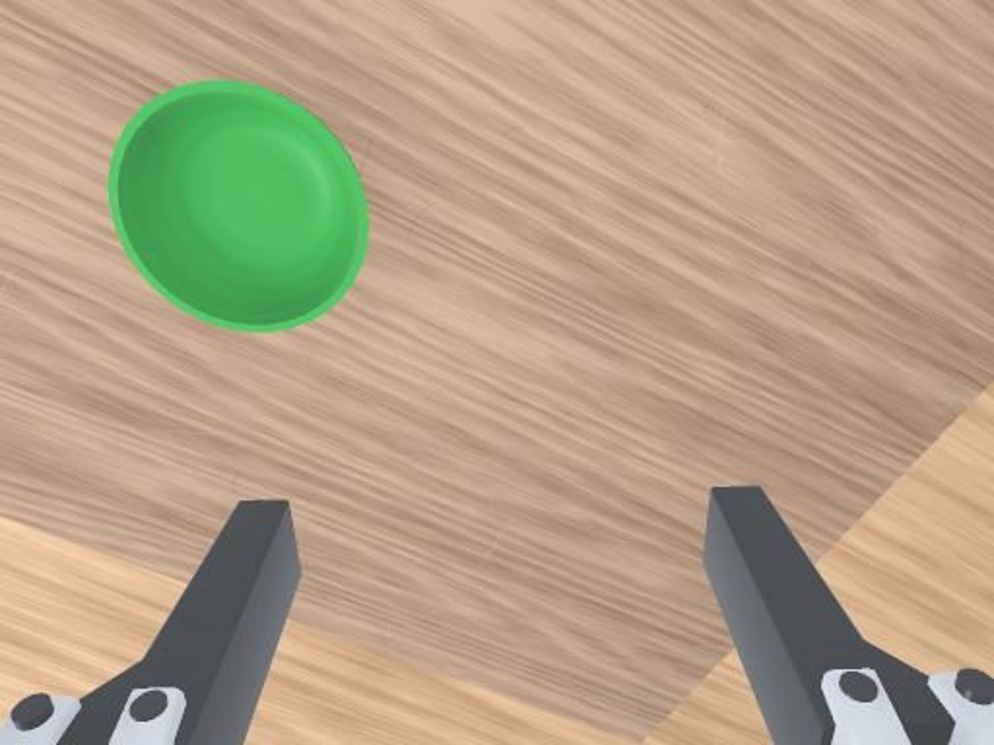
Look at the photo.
How far must you still advance to be level with the bowl at (237,206)? Report lengths in metres.
Answer:
0.143
I need to know whether the point at (431,132) is less than 0.27 meters from the hand's fingertips.
Answer:
yes
Please find the distance between the point at (527,423) and the gripper's fingertips. Report lengths in metres.
Answer:
0.164
Need to align with the bowl at (237,206): what's my horizontal and vertical correction? Report lengths in metres.
Answer:
left: 0.091, then up: 0.032
Hey, is the point at (96,652) within 0.13 meters of your fingertips right now?
Answer:
no
